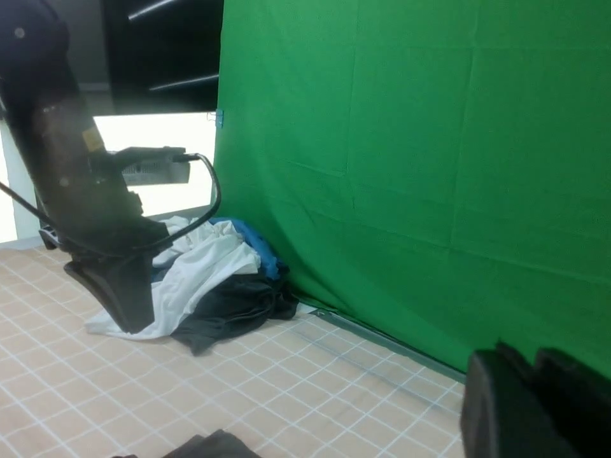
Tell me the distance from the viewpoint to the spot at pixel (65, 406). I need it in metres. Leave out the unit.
0.552

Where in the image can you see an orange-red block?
Not in this picture

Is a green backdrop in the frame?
Yes

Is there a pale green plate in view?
No

